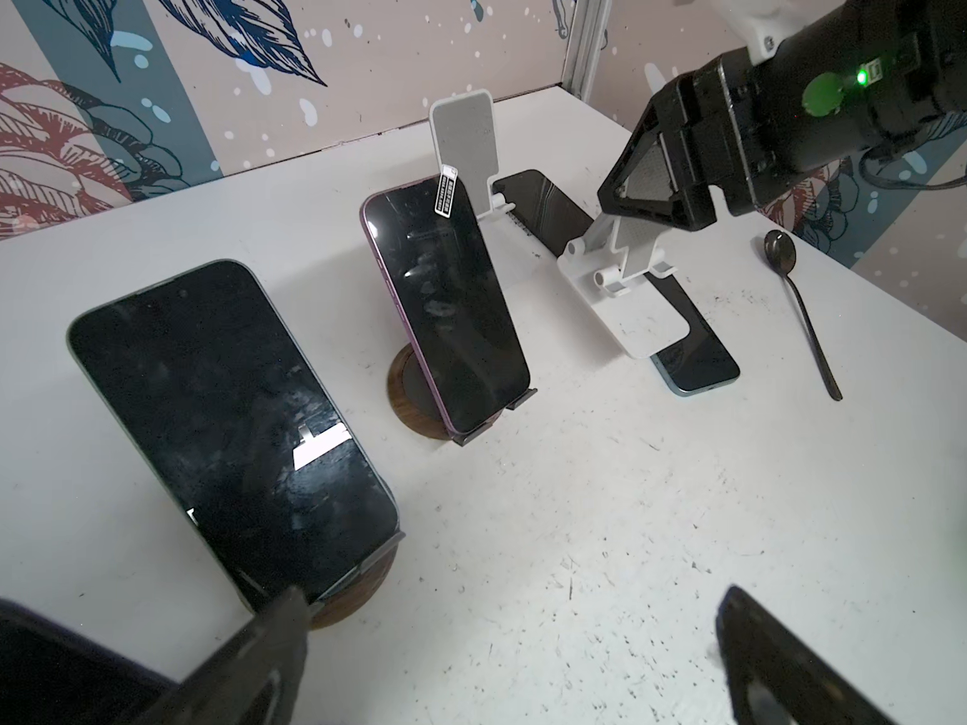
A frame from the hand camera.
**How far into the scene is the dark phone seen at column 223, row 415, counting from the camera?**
0.184 m

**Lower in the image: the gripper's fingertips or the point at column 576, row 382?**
the gripper's fingertips

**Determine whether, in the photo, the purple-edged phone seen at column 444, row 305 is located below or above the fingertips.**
above

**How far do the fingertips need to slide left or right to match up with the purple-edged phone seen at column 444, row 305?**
left: 0.037 m

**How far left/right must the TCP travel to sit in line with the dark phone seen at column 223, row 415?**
left: 0.122 m

